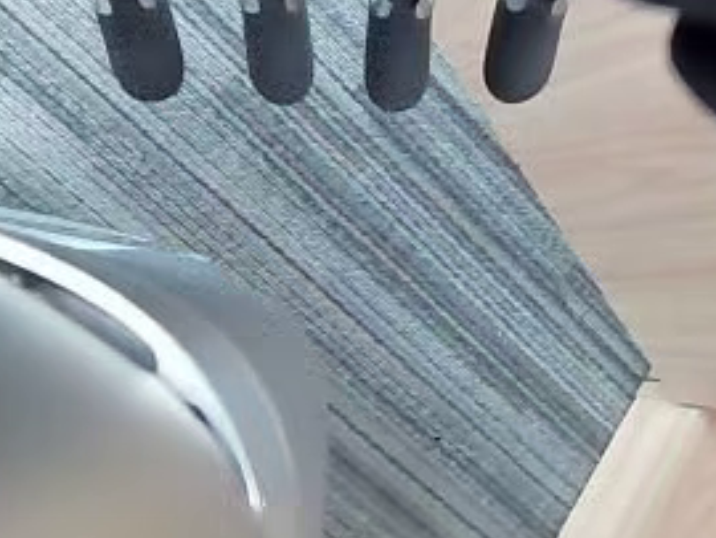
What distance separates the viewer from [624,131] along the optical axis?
50.5 cm

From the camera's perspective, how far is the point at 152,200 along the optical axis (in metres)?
0.547

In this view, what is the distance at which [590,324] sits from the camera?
697mm

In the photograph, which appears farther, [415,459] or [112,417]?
[415,459]

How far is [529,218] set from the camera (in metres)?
0.677

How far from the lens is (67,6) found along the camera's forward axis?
20.84 inches

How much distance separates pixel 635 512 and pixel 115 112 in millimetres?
490

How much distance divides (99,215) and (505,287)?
0.324 m

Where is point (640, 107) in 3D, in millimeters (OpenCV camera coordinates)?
(171, -99, 480)

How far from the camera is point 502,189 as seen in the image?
2.191 ft

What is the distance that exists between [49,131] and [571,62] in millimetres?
338

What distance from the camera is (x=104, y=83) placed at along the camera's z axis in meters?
0.538

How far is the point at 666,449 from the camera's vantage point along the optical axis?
65.0cm

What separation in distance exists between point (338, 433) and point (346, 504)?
5.2 cm

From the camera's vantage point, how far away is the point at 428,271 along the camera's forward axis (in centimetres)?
63.5

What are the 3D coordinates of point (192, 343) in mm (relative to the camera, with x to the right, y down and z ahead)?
(-30, 13, 146)

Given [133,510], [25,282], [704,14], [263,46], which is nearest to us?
[704,14]

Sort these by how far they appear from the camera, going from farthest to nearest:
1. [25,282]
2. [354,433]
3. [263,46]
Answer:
[354,433] > [263,46] > [25,282]

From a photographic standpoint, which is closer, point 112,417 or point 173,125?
point 112,417

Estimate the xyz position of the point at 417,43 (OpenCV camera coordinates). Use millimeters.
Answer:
(13, -50, 177)

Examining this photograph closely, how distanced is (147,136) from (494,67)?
424mm

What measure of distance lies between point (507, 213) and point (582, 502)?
24.7cm

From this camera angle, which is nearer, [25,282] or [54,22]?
[25,282]
